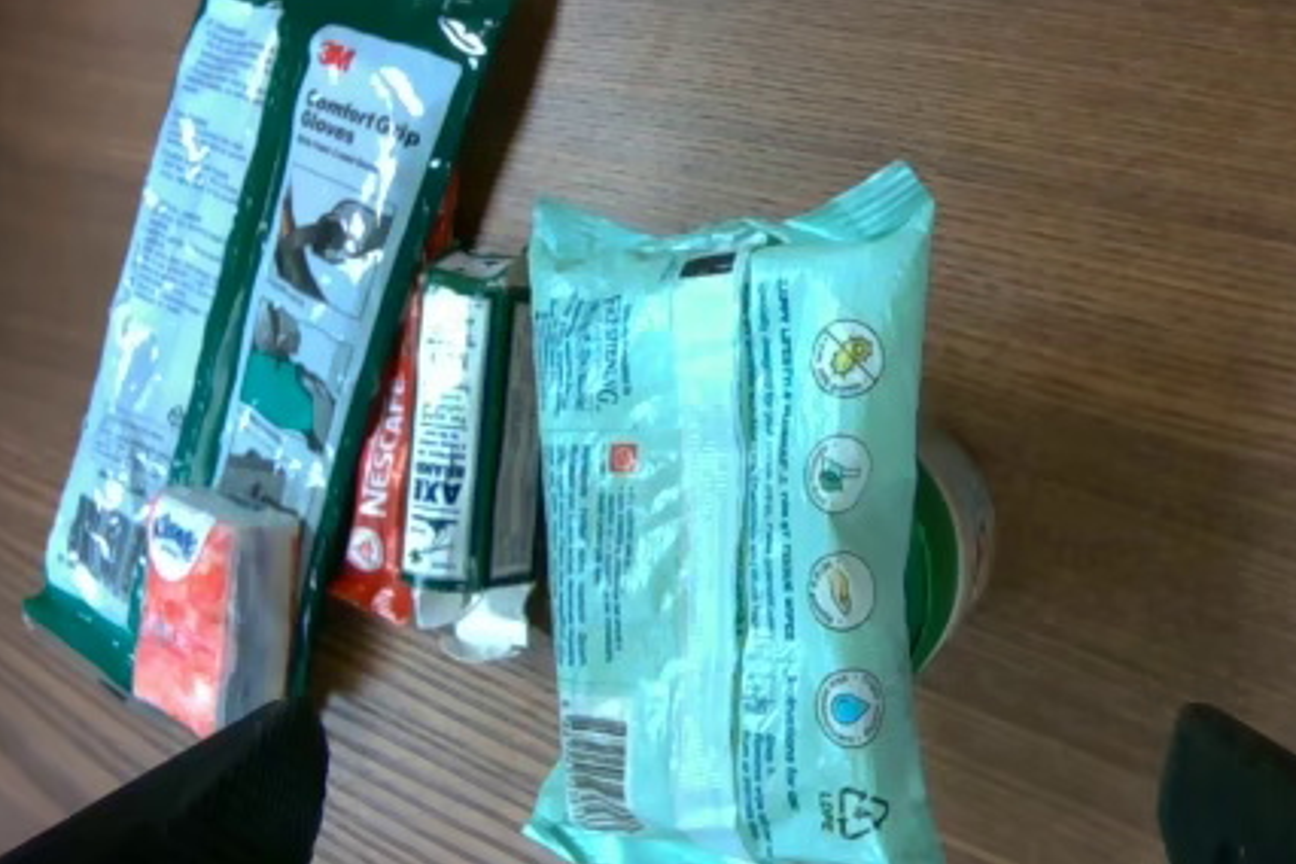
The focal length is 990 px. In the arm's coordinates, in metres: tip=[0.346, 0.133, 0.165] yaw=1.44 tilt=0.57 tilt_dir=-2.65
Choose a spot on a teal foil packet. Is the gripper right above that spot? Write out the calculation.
Teal foil packet: at (737, 546)
Where the gripper would land: (899, 612)
Error right in the image ≈ -0.027 m
Error up in the image ≈ 0.009 m
Image right, in the arm's axes = (cos(yaw), sin(yaw)) = (cos(1.44), sin(1.44)) = (0.130, 0.991)
Image up, in the arm's axes = (-sin(yaw), cos(yaw)) = (-0.991, 0.130)
Move = error right · image right + error up · image up = -0.027 · (0.130, 0.991) + 0.009 · (-0.991, 0.130) = (-0.012, -0.026) m
Goal = tip + move = (0.346, 0.133) + (-0.012, -0.026) = (0.334, 0.107) m
Length of the move = √((-0.012)² + (-0.026)²) = 0.029 m
Lined up (within 0.02 m)? 0.029 ≥ 0.02, so no
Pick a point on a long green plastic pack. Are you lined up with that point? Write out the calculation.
Long green plastic pack: at (299, 244)
Where the gripper would land: (899, 612)
Error right in the image ≈ -0.218 m
Error up in the image ≈ 0.088 m
Image right, in the arm's axes = (cos(yaw), sin(yaw)) = (cos(1.44), sin(1.44)) = (0.130, 0.991)
Image up, in the arm's axes = (-sin(yaw), cos(yaw)) = (-0.991, 0.130)
Move = error right · image right + error up · image up = -0.218 · (0.130, 0.991) + 0.088 · (-0.991, 0.130) = (-0.116, -0.205) m
Goal = tip + move = (0.346, 0.133) + (-0.116, -0.205) = (0.230, -0.072) m
Length of the move = √((-0.116)² + (-0.205)²) = 0.236 m
Lined up (within 0.02 m)? 0.236 ≥ 0.02, so no
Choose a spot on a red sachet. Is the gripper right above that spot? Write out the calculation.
Red sachet: at (393, 482)
Where the gripper would land: (899, 612)
Error right in the image ≈ -0.183 m
Error up in the image ≈ 0.010 m
Image right, in the arm's axes = (cos(yaw), sin(yaw)) = (cos(1.44), sin(1.44)) = (0.130, 0.991)
Image up, in the arm's axes = (-sin(yaw), cos(yaw)) = (-0.991, 0.130)
Move = error right · image right + error up · image up = -0.183 · (0.130, 0.991) + 0.010 · (-0.991, 0.130) = (-0.034, -0.180) m
Goal = tip + move = (0.346, 0.133) + (-0.034, -0.180) = (0.312, -0.047) m
Length of the move = √((-0.034)² + (-0.180)²) = 0.183 m
Lined up (within 0.02 m)? 0.183 ≥ 0.02, so no
